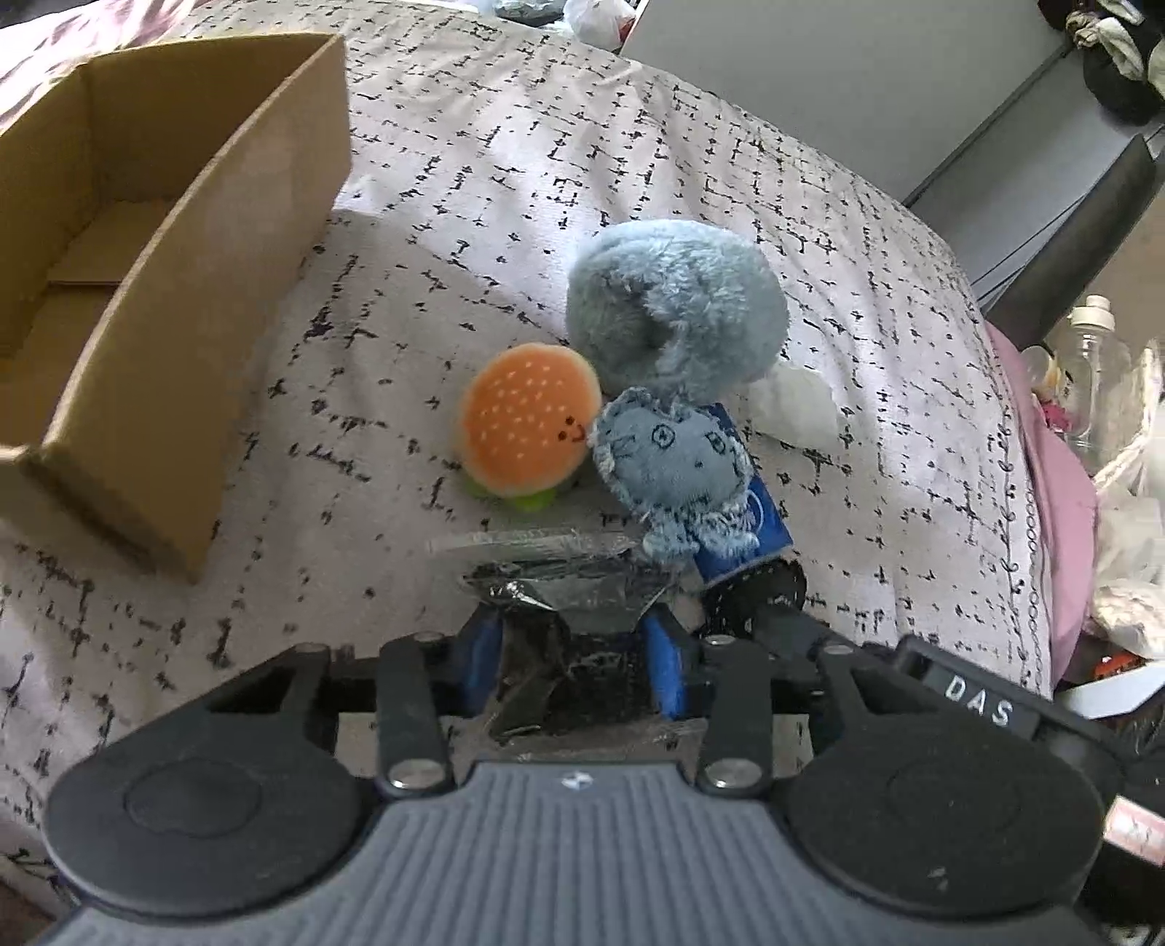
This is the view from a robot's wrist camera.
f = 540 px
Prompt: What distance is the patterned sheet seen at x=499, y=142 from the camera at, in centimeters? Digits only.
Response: 28.2

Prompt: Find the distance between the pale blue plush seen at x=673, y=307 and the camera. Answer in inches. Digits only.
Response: 7.0

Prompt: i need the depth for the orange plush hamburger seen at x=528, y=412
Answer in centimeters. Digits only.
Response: 17.6

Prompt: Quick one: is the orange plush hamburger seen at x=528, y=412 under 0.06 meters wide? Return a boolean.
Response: true

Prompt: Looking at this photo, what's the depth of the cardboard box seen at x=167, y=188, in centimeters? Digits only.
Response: 18.2

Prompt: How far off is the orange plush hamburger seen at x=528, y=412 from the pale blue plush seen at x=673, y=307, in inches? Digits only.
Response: 2.4

